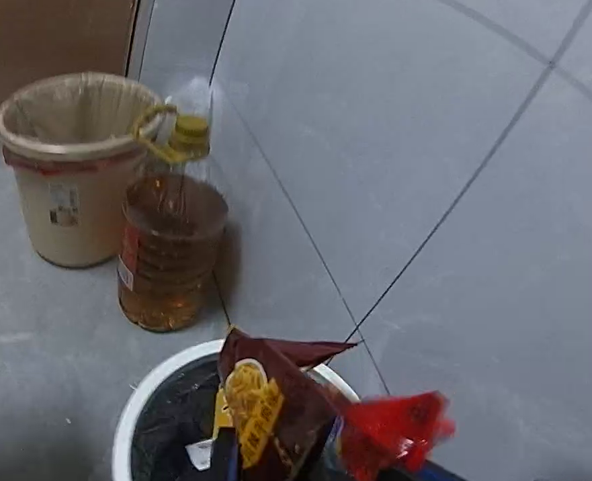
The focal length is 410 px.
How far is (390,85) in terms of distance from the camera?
353 millimetres

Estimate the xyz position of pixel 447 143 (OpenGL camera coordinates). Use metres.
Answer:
(0.117, 0.079, -0.300)

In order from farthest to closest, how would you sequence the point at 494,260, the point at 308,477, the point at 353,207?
the point at 353,207 → the point at 494,260 → the point at 308,477

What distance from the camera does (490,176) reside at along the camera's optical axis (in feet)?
0.88

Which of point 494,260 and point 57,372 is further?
point 57,372

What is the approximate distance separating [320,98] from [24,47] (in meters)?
0.69

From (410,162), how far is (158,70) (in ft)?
1.90

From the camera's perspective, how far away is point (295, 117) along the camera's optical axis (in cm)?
50.1

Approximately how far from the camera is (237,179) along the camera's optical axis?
2.173 ft

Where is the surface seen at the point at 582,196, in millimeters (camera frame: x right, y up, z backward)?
(173, 37, -206)

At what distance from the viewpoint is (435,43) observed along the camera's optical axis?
0.30 m

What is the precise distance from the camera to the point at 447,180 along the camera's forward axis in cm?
30.4

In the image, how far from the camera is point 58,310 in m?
0.61

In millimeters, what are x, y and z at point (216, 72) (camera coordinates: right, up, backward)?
(-145, 331, -742)

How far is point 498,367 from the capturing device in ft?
0.84

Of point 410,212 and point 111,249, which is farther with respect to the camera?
point 111,249

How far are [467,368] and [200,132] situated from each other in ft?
1.28

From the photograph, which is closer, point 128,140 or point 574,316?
point 574,316

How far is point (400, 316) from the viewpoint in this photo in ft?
1.15

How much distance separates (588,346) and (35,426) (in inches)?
25.33

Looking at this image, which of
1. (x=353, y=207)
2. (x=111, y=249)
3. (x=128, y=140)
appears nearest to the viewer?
(x=353, y=207)

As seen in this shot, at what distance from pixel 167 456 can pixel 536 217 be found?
0.43 metres

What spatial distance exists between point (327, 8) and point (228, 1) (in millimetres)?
328
